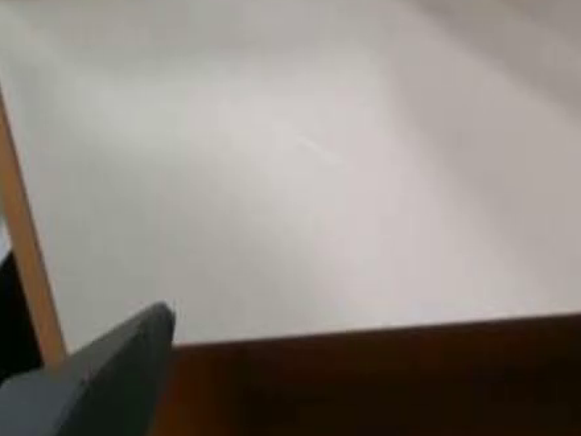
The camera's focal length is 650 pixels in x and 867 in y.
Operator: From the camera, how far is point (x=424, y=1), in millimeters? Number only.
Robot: 248
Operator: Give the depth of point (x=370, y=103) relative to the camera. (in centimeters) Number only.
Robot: 26.2
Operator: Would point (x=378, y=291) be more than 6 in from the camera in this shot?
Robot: Yes
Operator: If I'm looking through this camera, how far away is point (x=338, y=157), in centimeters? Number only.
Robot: 27.0
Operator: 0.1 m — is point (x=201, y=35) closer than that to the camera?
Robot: No
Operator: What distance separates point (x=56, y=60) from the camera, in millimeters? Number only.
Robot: 274
